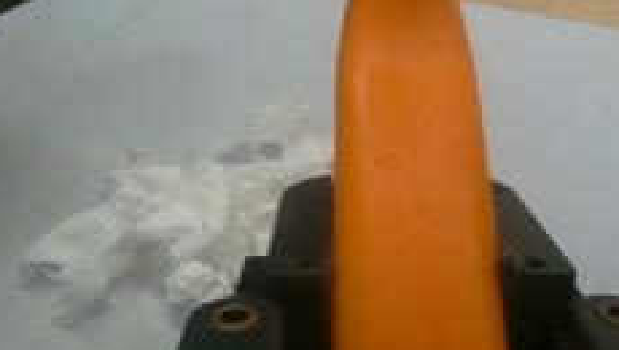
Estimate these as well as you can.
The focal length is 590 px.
Q1. In terms of depth, which comes first from the camera: pixel (55, 340) or pixel (569, 310)?
A1. Pixel (569, 310).

Q2. From where the camera sits, does pixel (178, 165) lie nearer than pixel (407, 12)? True or false?
A2. False.

Q3. the camera and pixel (466, 286) more than 4 cm apart? True or false?
A3. True.

Q4. Depth estimate for pixel (14, 203), please. No need to be exact.
A4. 34 cm.

Q5. How far is pixel (289, 87) located from pixel (569, 310)? No need to be exact.
A5. 32 cm.

Q6. For the log: distance between pixel (55, 340) and pixel (178, 165)? No need to be exact.
A6. 12 cm.

Q7. How far into the scene is pixel (289, 87), counting from the camera? No need to be exact.
A7. 38 cm.

Q8. What's the 3D distance pixel (14, 203) to pixel (466, 286)? No need to be exact.
A8. 33 cm.

